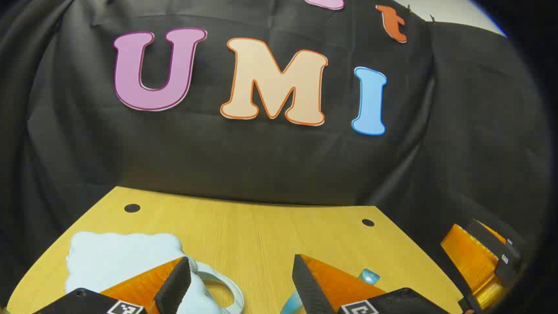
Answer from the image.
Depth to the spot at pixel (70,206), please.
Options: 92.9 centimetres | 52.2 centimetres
52.2 centimetres
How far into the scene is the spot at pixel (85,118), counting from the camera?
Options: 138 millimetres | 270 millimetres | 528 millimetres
528 millimetres
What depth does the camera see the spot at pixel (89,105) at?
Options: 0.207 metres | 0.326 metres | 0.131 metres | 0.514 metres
0.514 metres
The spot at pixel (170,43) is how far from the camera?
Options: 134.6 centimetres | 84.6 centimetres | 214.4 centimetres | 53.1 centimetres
53.1 centimetres
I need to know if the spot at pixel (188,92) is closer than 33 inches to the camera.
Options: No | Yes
Yes
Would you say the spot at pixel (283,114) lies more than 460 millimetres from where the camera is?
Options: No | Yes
Yes
